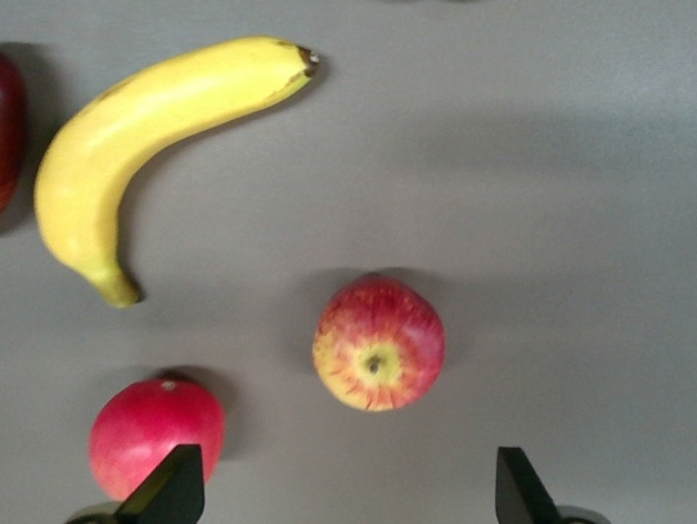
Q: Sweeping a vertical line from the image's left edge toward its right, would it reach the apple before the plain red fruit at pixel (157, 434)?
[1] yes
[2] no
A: 2
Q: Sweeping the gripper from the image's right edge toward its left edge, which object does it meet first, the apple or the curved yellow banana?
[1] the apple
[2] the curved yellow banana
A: 1
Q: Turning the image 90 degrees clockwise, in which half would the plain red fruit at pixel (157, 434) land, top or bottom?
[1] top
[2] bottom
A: 1
